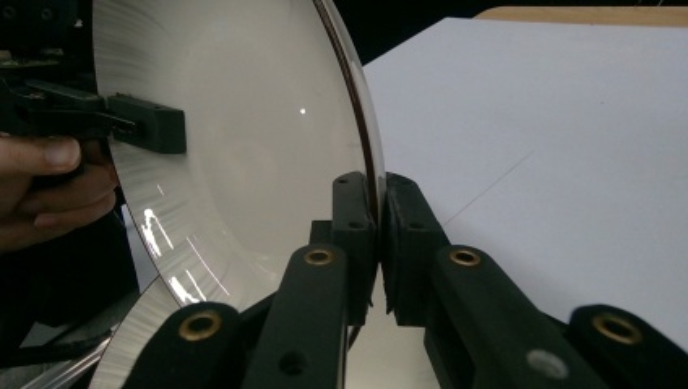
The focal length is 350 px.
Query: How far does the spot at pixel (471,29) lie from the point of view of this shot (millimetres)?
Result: 452mm.
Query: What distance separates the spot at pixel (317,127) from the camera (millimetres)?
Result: 128mm.
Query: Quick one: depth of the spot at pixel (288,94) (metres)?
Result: 0.136m.
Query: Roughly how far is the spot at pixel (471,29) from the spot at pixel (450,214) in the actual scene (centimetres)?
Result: 32.7cm.
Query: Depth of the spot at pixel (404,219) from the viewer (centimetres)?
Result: 7.9cm.
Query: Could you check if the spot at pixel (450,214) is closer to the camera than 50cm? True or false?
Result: True.
